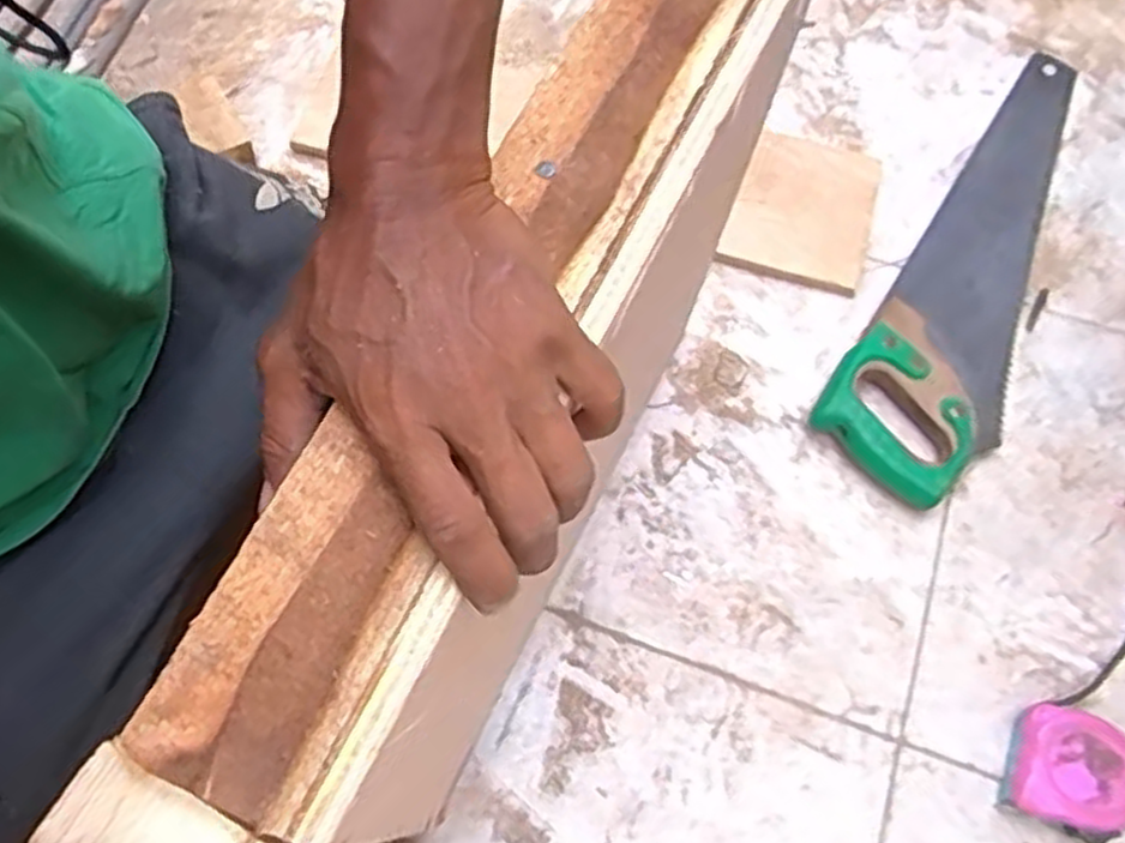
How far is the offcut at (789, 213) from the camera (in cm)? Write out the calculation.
Endpoints: (729, 214), (868, 248)
Actual size ≈ 12.8 cm
Size in the image = √((868 - 729)² + (248 - 214)²) = 143 px
Focal length ≈ 910 px
Distance = focal length × actual size / size in the image = 910 × 12.8 / 143 = 81.5 cm
